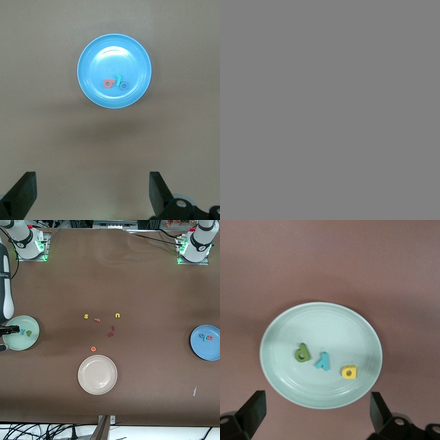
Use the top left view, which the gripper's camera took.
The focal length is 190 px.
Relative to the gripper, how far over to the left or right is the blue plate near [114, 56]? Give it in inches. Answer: Right 1.3 in
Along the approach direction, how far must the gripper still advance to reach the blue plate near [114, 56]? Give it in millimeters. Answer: Approximately 371 mm
